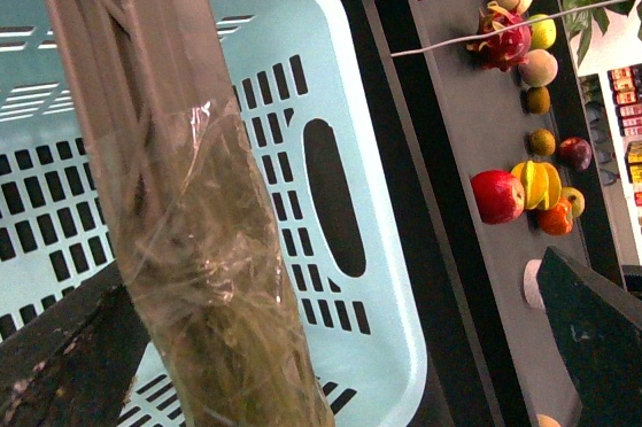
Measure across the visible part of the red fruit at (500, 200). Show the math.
Actual size ≈ 9.0 cm
Endpoints: (493, 170), (506, 221)
Size in pixels = sqrt((506 - 493)^2 + (221 - 170)^2) = 53 px
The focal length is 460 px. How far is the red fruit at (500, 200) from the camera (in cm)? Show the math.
Depth = focal length * actual size / size in pixels = 460 * 9.0 / 53 = 78.1 cm
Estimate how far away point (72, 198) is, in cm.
33.8
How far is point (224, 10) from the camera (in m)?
0.24
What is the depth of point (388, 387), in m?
0.30
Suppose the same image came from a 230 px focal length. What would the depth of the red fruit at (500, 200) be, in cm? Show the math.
Depth = focal length * actual size / size in pixels = 230 * 9.0 / 53 = 39.1 cm
